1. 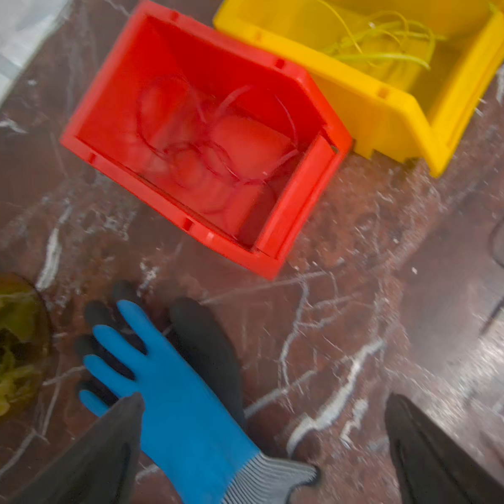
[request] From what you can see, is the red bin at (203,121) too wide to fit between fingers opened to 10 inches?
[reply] no
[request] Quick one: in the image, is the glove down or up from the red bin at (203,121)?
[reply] down
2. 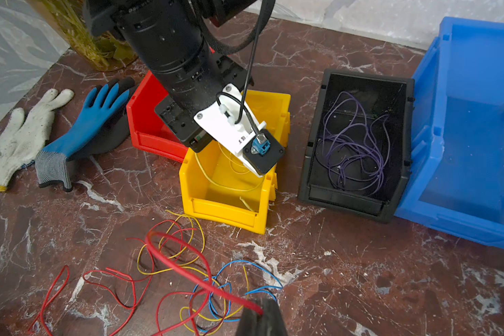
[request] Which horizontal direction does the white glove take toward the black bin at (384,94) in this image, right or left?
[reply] right
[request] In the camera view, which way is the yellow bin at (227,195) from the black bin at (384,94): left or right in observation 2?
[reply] left
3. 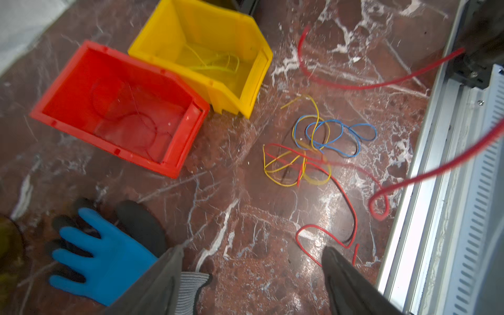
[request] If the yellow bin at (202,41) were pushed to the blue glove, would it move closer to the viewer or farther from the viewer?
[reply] closer
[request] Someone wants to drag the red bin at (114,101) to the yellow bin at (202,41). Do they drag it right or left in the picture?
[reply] right
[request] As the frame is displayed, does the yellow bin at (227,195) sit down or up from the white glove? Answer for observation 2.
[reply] down
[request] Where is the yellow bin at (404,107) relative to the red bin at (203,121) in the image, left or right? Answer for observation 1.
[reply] right
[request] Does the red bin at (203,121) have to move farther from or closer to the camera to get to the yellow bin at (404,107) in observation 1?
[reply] closer
